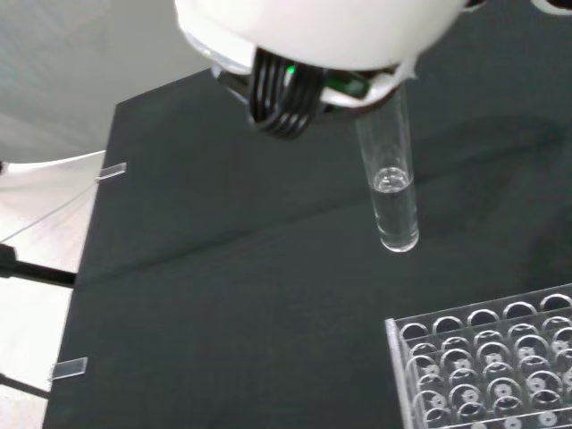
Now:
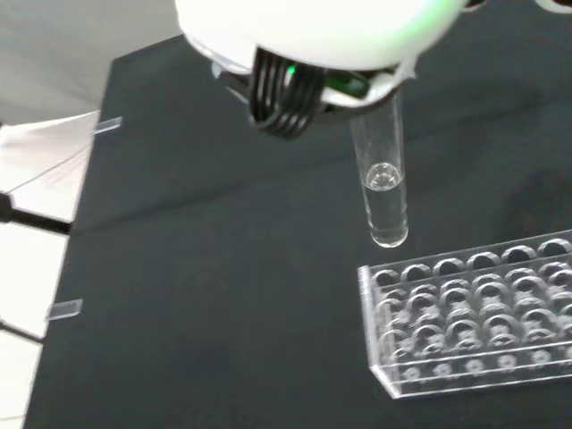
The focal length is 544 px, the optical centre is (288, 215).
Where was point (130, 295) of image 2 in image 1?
[139, 351]
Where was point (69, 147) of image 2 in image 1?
[72, 188]
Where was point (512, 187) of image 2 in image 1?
[541, 228]
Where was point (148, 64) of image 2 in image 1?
[152, 108]
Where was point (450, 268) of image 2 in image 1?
[483, 318]
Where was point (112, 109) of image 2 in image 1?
[116, 155]
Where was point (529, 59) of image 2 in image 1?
[546, 93]
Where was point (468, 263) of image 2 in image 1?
[504, 313]
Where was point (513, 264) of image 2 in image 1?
[549, 312]
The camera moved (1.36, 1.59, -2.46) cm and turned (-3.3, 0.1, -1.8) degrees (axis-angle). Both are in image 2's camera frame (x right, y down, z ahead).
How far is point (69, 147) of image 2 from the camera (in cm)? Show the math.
Match in image 1: (72, 188)
Lens distortion: small
With the camera's turn undone = (72, 188) rotated by (3.3, -0.1, 1.8) degrees = (71, 150)
Disparity in y = 150 - 147 = 3 px, too small to triangulate
Depth: about 198.6 cm
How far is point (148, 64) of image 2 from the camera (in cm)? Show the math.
Match in image 1: (152, 108)
Lens distortion: small
With the camera's turn undone = (152, 108) rotated by (3.3, -0.1, 1.8) degrees = (153, 71)
Disparity in y = 71 - 64 = 7 px, too small to triangulate
Depth: about 84.6 cm
